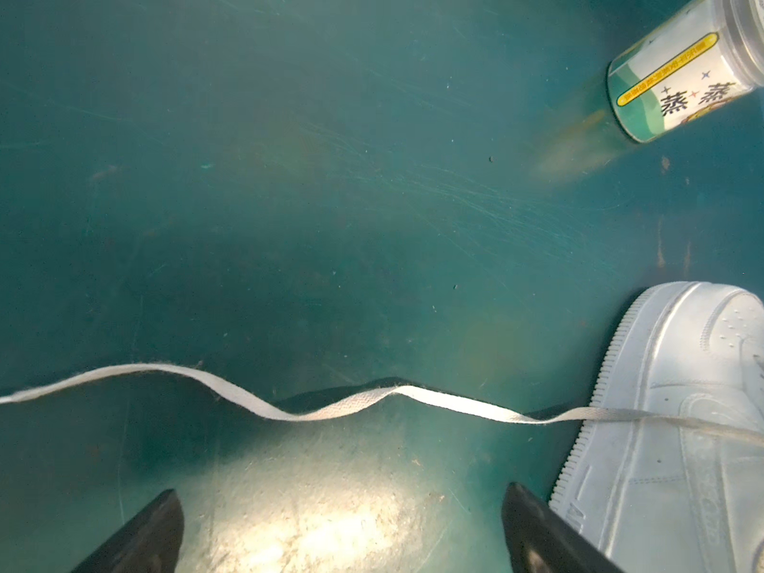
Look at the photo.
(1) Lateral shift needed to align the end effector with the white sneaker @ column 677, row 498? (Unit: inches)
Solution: 6.9 in right
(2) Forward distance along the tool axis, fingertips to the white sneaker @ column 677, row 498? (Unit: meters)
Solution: 0.044 m
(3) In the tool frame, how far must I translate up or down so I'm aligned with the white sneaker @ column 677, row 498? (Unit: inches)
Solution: 2.4 in down
